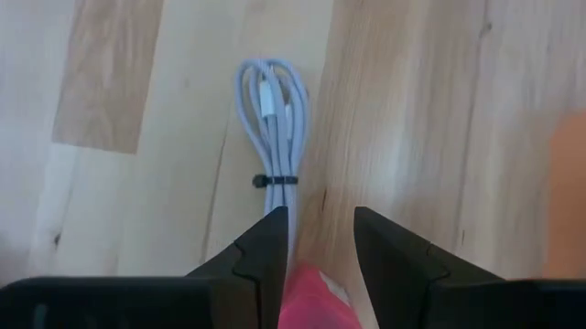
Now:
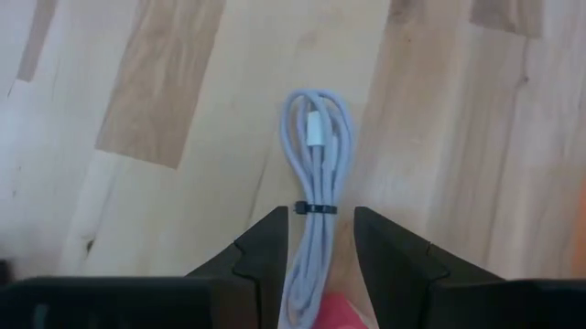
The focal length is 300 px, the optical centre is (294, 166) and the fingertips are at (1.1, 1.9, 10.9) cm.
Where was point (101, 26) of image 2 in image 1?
[42, 14]
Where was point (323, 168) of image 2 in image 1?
[278, 138]
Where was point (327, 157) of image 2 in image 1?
[281, 126]
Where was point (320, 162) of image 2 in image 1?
[275, 132]
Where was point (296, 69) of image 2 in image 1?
[247, 38]
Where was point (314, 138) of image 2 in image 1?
[267, 108]
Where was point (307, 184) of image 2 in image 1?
[265, 155]
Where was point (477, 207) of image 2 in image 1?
[446, 168]
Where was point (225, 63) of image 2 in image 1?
[174, 39]
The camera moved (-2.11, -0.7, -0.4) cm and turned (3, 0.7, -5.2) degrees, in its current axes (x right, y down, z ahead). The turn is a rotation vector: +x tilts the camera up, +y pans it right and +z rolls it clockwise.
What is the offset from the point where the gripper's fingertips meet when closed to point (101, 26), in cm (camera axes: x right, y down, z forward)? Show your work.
Same point in image 1: (42, 14)
Lens distortion: small
With the camera's turn undone = (42, 14) rotated by (-3, -0.7, 5.2) degrees = (56, 10)
Shift in x = 56 - 101 = -45 px
Pixels from centre = 56 - 294 = -238 px
Depth = (focal length × move right - pixels from centre × move ahead) / shift = (300 × (-2.11) - (-238) × (-0.4)) / (-45) = (-633 - 95.2) / (-45) = -728.2 / (-45) = 16.2 cm
Right of the camera ≈ -10.6 cm
Down from the camera ≈ -7.7 cm
From the fingertips = (right, down, depth) - fingertips = (-10.6, -7.7, 16.2) - (1.1, 1.9, 10.9) = (-11.7, -9.6, 5.3) cm
If I closed now, would that point be between the fingertips? no
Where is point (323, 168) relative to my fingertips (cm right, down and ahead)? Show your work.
Same point in image 1: (278, 138)
Lens distortion: small
With the camera's turn undone = (278, 138) rotated by (-3, -0.7, 5.2) degrees = (276, 152)
Shift in x = 276 - 323 = -47 px
Pixels from centre = 276 - 294 = -18 px
Depth = (focal length × move right - pixels from centre × move ahead) / shift = (300 × (-2.11) - (-18) × (-0.4)) / (-47) = (-633 - 7.2) / (-47) = -640.2 / (-47) = 13.6 cm
Right of the camera = (x - centre x) × depth / focal length = (323 - 294) × 13.6 / 300 = 1.3 cm
Down from the camera = (y - centre y) × depth / focal length = (168 - 166) × 13.6 / 300 = 0.1 cm
From the fingertips = (right, down, depth) - fingertips = (1.3, 0.1, 13.6) - (1.1, 1.9, 10.9) = (0.2, -1.8, 2.7) cm
If I closed now, would that point be between the fingertips? no
